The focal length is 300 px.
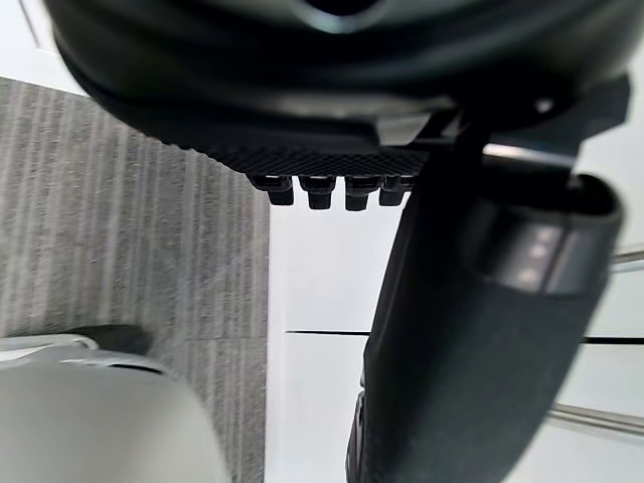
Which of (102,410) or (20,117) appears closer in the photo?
(102,410)

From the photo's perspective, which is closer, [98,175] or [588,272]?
[588,272]

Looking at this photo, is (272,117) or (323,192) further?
(323,192)

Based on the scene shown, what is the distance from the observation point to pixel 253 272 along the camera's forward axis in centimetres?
62.0

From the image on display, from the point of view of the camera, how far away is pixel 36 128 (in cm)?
48.4

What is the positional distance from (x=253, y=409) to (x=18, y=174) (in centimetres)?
55.6

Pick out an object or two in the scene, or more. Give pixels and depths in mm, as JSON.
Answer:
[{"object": "grey floor", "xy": [130, 230], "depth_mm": 526}]

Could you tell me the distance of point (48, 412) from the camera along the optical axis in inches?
6.84

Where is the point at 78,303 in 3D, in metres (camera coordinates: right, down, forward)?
(-0.409, 0.076, 0.478)

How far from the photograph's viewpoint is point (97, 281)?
0.493 m

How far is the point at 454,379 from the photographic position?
0.047m

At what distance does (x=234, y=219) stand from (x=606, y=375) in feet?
1.974

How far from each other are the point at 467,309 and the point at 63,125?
2.307 feet

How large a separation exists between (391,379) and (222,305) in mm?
580

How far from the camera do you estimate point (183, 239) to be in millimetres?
566

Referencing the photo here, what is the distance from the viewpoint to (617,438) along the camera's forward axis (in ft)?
0.413

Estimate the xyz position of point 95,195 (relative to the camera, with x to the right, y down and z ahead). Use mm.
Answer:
(-408, -102, 509)

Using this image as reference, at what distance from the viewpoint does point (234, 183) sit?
2.080 ft
